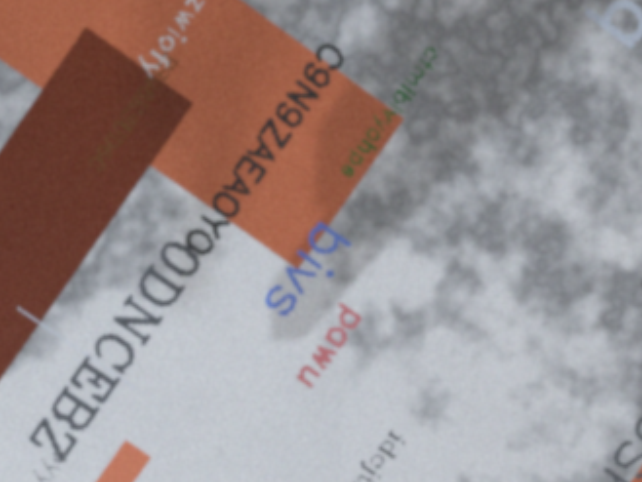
depth from camera for pixel column 469, row 145
No need to be exact. Tell me briefly.

Roughly 18 centimetres from the viewpoint.

i need the depth for pixel column 401, row 133
No need to be exact. Tell me briefly.

18 centimetres.

What distance separates pixel column 8, row 412 from the camera? No need to be exact. Tell me briefly.

Close to 18 centimetres.

How far back from the lens is pixel column 449, row 451? No need to be exact. Tell me briefly.

Somewhere near 18 centimetres.

what depth is pixel column 334, row 475 at
No need to be exact. Tell me briefly.

Estimated at 18 centimetres.

Find the distance between pixel column 578, row 67 and the camera. No need to be exact. Tell me briefly.

Estimated at 18 centimetres.

what depth is pixel column 14, row 461 at
No need to be exact. Answer in a sentence.

I'd say 18 centimetres.

